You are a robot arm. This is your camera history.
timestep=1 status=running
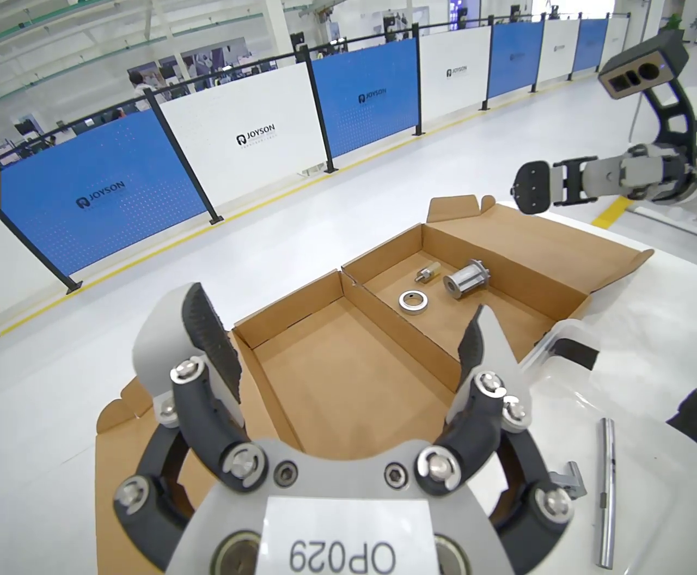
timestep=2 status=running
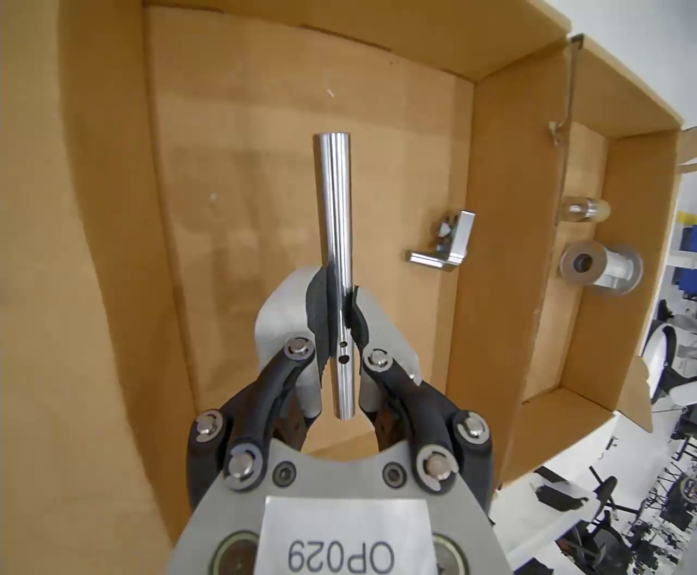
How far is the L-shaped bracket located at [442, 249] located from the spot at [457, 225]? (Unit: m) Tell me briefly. I get 0.02 m.
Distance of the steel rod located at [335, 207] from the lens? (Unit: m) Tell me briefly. It's roughly 0.10 m from the lens.
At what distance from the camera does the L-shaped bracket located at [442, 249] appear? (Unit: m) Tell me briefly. Estimated at 0.18 m.
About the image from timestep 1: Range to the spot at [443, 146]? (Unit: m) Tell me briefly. It's about 2.99 m away.
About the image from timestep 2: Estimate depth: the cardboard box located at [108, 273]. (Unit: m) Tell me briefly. Estimated at 0.07 m.
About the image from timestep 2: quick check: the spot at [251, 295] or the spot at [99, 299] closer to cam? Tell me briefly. The spot at [99, 299], by the look of it.
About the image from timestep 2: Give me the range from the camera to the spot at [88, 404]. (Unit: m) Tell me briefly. The camera is 0.08 m from the spot at [88, 404].
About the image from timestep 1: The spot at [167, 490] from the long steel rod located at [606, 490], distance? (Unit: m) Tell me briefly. The distance is about 0.38 m.
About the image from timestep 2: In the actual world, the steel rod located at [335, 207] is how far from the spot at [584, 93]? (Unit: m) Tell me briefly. That's roughly 0.23 m.
